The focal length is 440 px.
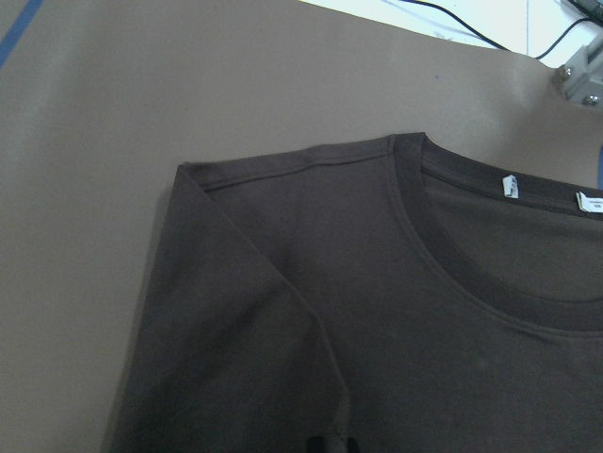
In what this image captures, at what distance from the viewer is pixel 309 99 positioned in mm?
291

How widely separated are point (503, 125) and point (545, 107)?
0.040 meters

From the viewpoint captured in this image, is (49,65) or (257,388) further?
(49,65)

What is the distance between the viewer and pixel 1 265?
8.89 inches

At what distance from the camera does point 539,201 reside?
28.5cm

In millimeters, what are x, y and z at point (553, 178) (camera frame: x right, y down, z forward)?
(169, -34, 294)

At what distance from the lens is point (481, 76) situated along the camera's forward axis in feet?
1.047

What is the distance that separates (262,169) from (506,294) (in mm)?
163

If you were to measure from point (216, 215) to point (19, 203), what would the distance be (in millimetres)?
106

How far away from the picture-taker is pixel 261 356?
22.4 centimetres

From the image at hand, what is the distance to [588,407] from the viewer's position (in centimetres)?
24.0

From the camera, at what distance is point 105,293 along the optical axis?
0.228m

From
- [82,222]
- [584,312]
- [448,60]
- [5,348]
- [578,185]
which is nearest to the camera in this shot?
[5,348]

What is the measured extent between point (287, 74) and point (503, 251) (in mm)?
181

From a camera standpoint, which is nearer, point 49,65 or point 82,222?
point 82,222

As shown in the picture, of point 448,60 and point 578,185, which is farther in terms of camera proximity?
point 448,60

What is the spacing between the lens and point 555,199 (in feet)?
0.944

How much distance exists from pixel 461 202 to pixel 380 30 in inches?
5.65

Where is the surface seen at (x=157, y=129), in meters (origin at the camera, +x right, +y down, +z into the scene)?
(-0.088, -0.061, 0.267)

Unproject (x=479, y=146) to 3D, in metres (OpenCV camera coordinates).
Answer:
(0.119, -0.055, 0.296)

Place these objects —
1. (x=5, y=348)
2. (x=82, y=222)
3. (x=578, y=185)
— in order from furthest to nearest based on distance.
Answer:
(x=578, y=185)
(x=82, y=222)
(x=5, y=348)

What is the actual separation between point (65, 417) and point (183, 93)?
0.193 m

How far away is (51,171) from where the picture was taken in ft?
0.815
